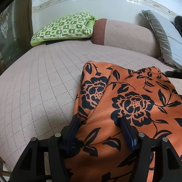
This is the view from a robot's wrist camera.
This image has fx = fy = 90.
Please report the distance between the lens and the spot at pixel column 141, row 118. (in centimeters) 10.5 cm
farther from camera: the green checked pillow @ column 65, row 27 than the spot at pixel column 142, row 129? yep
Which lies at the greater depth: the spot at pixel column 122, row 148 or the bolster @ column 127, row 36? the bolster @ column 127, row 36
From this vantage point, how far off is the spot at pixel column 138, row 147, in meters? 0.055 m
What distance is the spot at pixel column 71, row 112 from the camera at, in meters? 0.148 m
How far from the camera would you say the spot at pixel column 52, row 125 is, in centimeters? 12.9 cm
